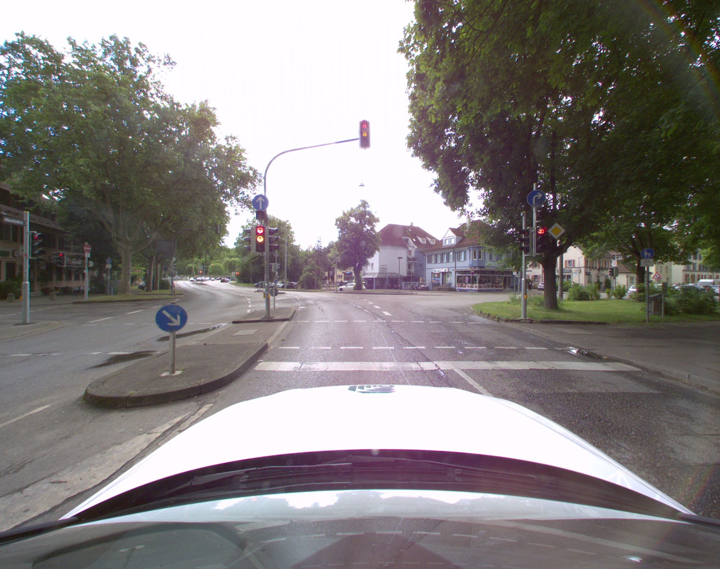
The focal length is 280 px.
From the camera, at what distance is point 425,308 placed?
51.0 feet

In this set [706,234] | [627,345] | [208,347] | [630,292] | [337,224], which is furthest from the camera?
[337,224]

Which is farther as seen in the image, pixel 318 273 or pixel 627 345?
pixel 318 273

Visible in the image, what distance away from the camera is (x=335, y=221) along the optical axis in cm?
3573

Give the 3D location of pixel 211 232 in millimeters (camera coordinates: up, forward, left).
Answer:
(6134, 33819, 17569)

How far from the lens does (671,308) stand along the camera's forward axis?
513 inches

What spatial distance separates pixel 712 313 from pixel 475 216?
12475 mm

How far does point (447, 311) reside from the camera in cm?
1439

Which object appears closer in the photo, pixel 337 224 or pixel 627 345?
pixel 627 345

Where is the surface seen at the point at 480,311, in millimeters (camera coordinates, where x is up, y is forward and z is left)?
(-1233, 12858, -5534)

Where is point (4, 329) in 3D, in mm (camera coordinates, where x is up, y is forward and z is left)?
(-1472, 9801, 11851)

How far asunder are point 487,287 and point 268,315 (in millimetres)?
39862

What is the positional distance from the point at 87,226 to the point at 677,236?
173ft

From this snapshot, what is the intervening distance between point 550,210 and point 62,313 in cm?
2647

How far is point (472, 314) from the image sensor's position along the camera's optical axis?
43.5ft

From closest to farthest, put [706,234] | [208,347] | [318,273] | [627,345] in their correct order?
[208,347] → [627,345] → [706,234] → [318,273]

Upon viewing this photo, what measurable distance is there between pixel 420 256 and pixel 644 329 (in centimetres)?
5213

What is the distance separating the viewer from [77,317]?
13.5 metres

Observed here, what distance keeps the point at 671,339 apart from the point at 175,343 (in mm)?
13003

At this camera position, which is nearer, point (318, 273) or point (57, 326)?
point (57, 326)

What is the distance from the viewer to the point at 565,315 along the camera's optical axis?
11.8m

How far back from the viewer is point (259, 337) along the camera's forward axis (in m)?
7.38

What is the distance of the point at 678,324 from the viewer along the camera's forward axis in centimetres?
1039
